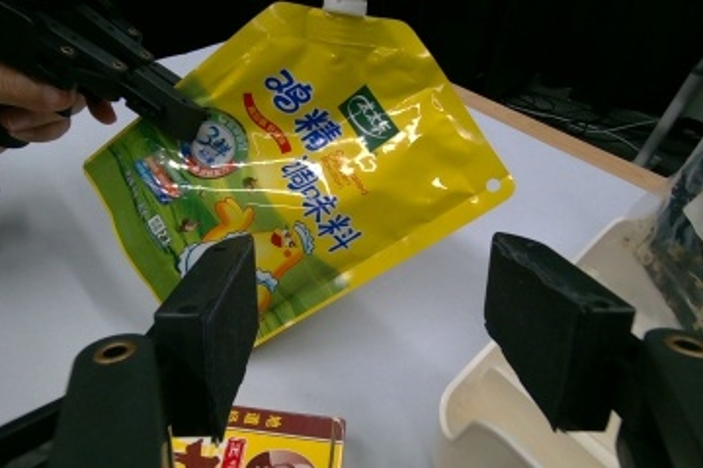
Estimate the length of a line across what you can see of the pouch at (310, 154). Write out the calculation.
Physical span ≈ 20.5 cm
Endpoints: (137, 270), (438, 70)
Span in pixels = √((438 - 137)² + (270 - 70)²) = 361 px
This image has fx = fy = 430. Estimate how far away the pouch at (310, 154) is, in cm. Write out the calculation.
Depth = focal length × physical span / span in pixels = 430 × 20.5 / 361 = 24.4 cm
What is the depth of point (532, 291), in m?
0.081
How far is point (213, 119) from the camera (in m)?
0.234
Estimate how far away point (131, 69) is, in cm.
23.5
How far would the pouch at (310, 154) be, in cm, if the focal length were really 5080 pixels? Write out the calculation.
Depth = focal length × physical span / span in pixels = 5080 × 20.5 / 361 = 288.5 cm
